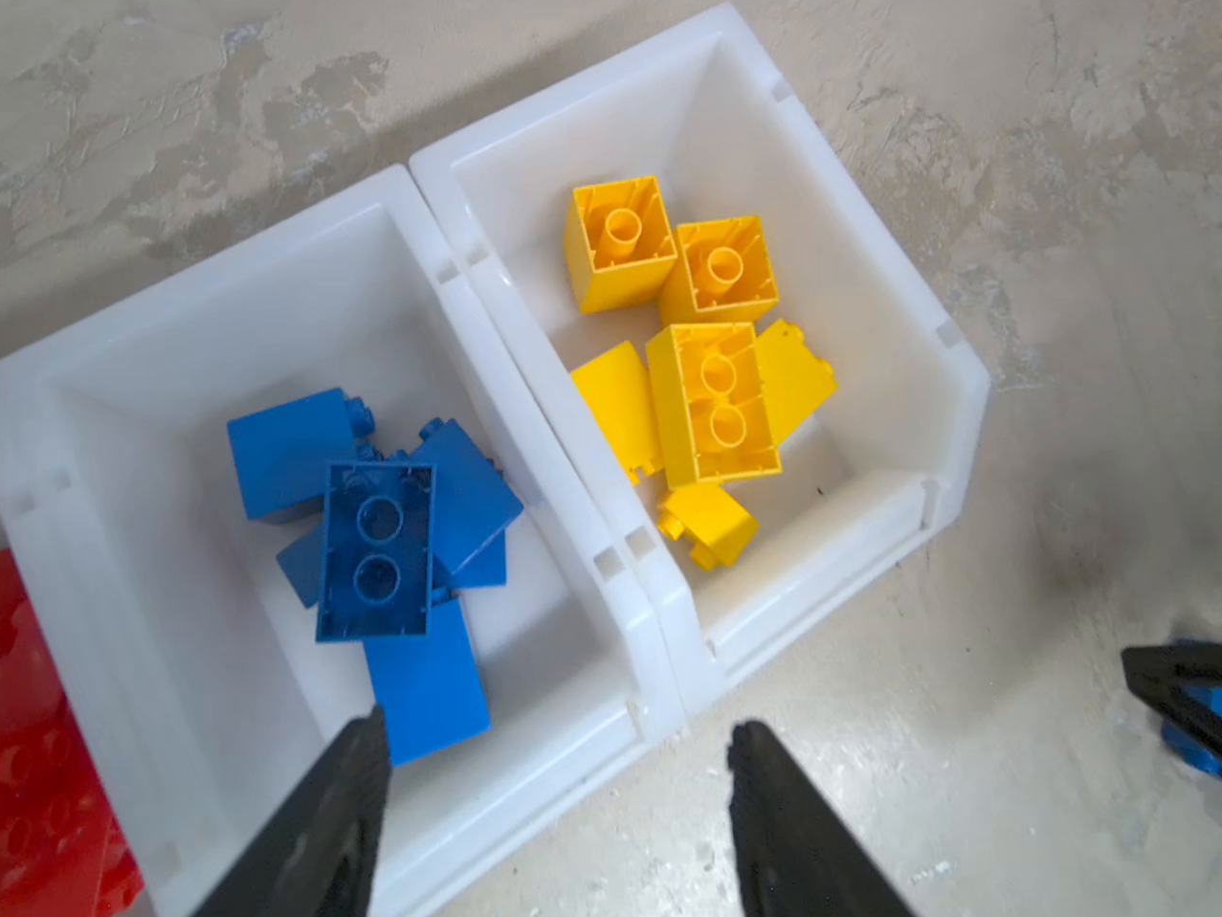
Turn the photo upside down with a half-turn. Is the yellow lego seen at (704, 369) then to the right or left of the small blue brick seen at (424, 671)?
left
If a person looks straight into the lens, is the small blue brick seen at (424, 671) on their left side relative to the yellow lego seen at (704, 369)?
no
